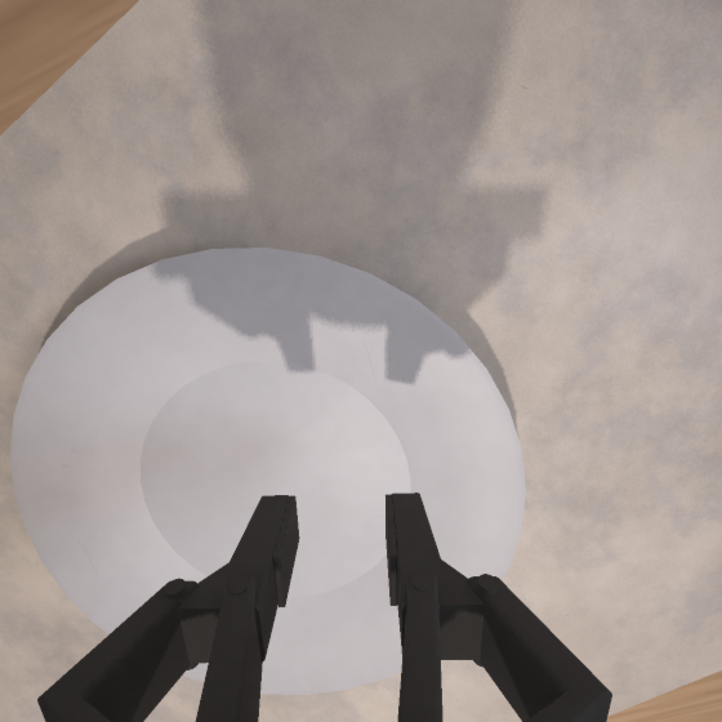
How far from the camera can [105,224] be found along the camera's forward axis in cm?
17.9

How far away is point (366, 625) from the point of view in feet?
0.738

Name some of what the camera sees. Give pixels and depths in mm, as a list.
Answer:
- plate (248, 418): 199 mm

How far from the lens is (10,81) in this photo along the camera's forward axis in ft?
0.538

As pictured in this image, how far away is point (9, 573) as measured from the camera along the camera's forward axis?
0.236 m

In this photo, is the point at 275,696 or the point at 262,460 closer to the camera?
the point at 262,460

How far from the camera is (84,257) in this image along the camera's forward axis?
0.183m

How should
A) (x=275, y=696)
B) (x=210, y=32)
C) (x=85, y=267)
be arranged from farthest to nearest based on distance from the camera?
(x=275, y=696) > (x=85, y=267) > (x=210, y=32)

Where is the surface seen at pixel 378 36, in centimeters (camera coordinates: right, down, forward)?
(0.7, -12.4, 15.6)

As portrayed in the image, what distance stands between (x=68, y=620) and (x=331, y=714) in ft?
0.568

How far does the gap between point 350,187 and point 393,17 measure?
0.062 meters

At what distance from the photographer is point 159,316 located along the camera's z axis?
0.573 feet

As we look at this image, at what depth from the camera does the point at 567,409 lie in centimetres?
19.8

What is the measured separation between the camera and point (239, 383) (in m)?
0.194

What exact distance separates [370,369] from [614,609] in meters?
0.201

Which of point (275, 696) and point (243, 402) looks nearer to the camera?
point (243, 402)

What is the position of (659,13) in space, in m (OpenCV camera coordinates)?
(0.111, -0.129, 0.152)

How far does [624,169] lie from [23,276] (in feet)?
0.870
